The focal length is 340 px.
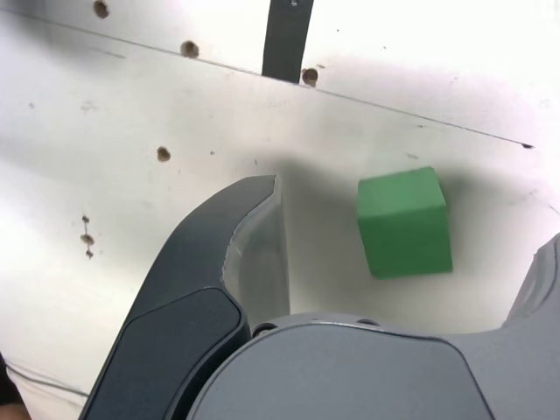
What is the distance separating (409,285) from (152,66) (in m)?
0.207

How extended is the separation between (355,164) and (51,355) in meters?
0.430

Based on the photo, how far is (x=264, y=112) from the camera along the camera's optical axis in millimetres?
187

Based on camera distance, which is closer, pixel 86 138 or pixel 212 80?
pixel 212 80

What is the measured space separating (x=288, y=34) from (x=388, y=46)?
0.048 meters

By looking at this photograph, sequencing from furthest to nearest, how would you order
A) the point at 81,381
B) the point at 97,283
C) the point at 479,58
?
1. the point at 81,381
2. the point at 97,283
3. the point at 479,58

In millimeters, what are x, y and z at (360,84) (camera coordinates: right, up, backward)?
(41, 62, -168)

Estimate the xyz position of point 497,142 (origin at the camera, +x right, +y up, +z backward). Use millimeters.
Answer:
(109, 34, -168)

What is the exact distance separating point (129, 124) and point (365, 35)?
145mm

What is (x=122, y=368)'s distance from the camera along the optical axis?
62mm

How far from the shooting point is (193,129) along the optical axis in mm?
202

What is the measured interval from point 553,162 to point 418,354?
0.166 metres

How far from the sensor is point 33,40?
19.4 centimetres

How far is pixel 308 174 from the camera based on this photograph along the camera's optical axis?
7.90 inches

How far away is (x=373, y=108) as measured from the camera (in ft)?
0.566

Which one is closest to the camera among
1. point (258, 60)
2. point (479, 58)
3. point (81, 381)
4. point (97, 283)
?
point (479, 58)

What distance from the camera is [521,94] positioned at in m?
0.154

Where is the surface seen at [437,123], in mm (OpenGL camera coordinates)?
(80, 43, -169)

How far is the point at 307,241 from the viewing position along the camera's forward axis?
8.92 inches

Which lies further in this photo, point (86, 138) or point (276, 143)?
point (86, 138)

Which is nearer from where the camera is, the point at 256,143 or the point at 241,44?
the point at 241,44

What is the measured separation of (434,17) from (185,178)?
0.161 m

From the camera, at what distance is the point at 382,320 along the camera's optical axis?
0.819 feet
